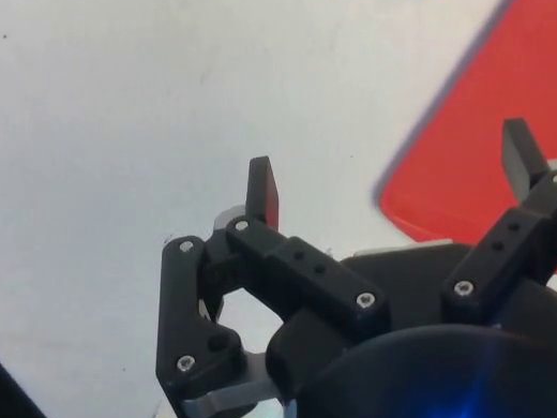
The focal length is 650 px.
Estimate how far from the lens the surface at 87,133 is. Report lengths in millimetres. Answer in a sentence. The surface at 87,133 lies at roughly 524 mm from the camera.
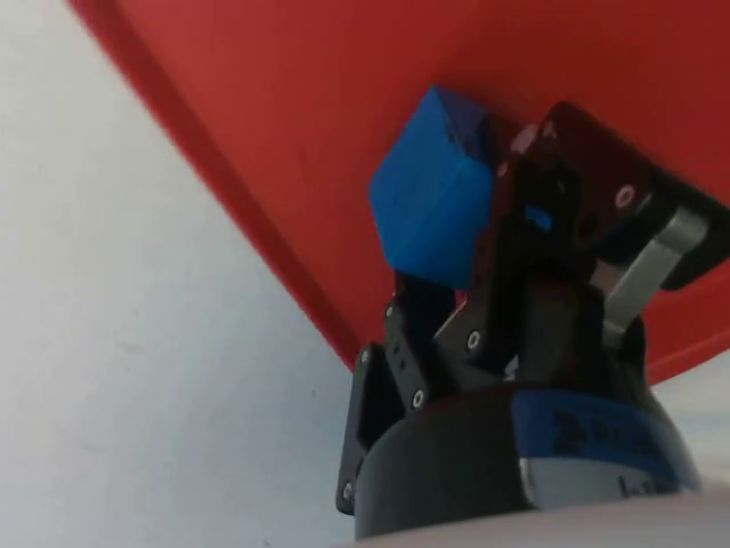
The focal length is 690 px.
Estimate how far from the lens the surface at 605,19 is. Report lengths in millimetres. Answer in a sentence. The surface at 605,19 lies at roughly 266 mm from the camera.
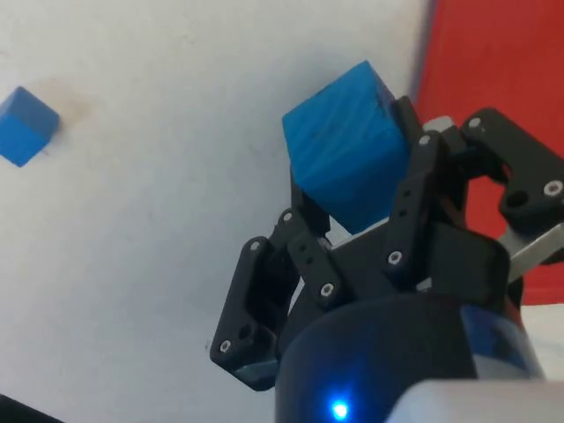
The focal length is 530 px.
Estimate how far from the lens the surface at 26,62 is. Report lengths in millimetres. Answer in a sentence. The surface at 26,62 lies at roughly 310 mm from the camera.
